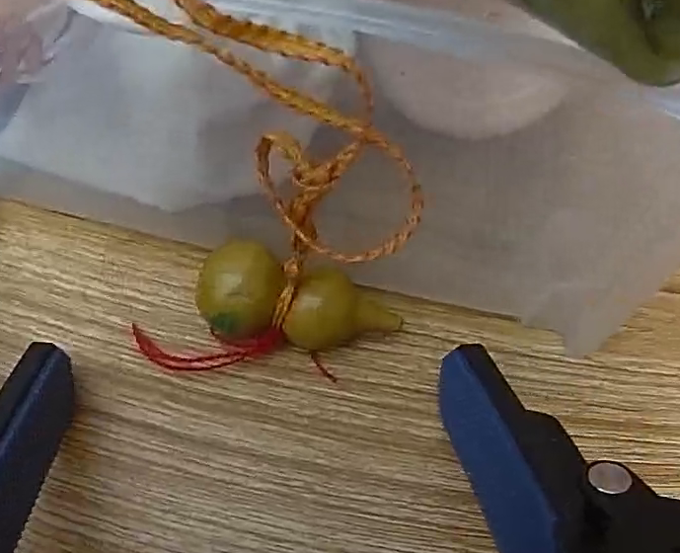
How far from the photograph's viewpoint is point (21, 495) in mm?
79

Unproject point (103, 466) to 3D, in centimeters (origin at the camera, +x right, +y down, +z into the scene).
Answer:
(-4.2, 3.6, 10.2)

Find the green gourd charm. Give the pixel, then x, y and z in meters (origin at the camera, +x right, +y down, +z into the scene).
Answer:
[295,305], at (-0.008, 0.005, 0.110)

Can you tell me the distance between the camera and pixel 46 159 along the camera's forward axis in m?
0.107

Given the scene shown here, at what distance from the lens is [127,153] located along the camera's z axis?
0.100m

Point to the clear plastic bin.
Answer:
(640,238)

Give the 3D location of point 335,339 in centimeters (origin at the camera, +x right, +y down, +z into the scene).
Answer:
(-0.1, 1.2, 11.4)

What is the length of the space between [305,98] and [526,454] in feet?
0.191

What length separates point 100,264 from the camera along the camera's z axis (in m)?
0.123

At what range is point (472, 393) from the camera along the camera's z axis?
0.100 metres

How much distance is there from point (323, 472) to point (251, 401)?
1.9 centimetres

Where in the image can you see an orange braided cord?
(312, 99)

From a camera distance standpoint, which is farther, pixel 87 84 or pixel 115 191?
pixel 115 191

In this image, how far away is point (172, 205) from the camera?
113 millimetres

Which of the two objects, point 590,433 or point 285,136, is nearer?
point 285,136

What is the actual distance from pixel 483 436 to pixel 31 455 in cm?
7.1

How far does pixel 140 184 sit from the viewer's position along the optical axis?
0.356 ft

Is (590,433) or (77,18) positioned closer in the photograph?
(77,18)

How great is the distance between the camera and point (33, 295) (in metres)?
0.117

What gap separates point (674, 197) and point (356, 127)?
0.047 meters
